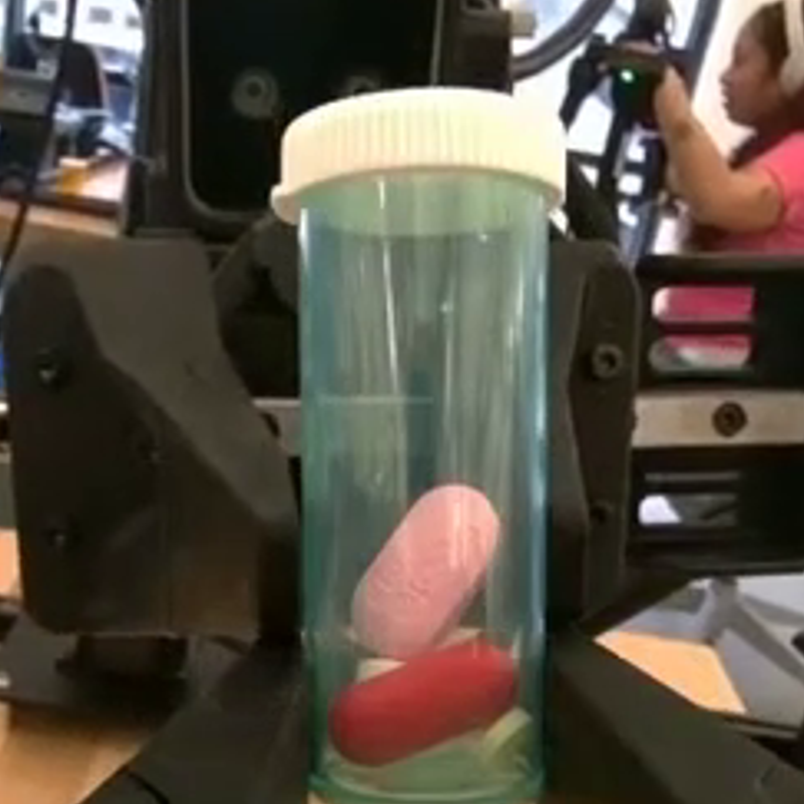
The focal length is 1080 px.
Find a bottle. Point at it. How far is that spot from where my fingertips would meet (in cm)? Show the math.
Where the fingertips would meet: pixel (411, 684), depth ≈ 11.0 cm
Bottle: pixel (421, 170), depth ≈ 9.7 cm
Ahead = object depth - fingertip depth = 9.7 - 11.0 = -1.3 cm
Right of the fingertips ≈ 0.0 cm
Down from the fingertips ≈ -4.9 cm
Distance = √(ahead² + right² + down²) = √((-1.3)² + 0.0² + (-4.9)²) = 5.1 cm
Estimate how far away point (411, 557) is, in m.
0.099
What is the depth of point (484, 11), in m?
0.189
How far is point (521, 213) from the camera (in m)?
0.100
